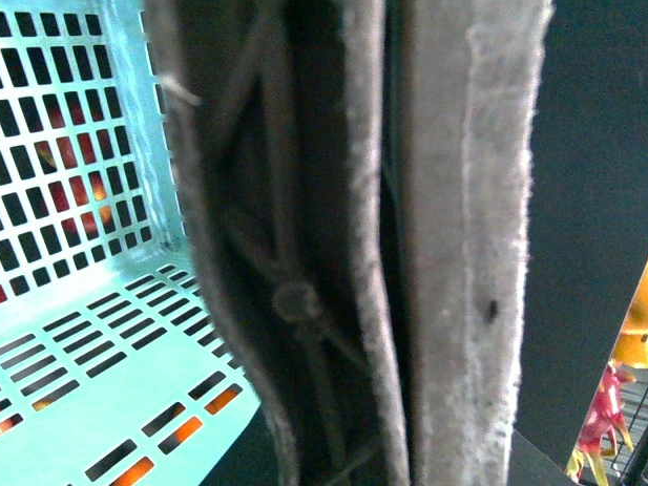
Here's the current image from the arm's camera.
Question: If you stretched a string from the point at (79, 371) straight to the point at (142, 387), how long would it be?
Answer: 4.5 centimetres

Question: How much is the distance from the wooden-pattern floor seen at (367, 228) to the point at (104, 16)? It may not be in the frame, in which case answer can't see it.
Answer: can't see it

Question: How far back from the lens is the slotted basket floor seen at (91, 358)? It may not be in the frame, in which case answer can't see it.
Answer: 25.6 centimetres

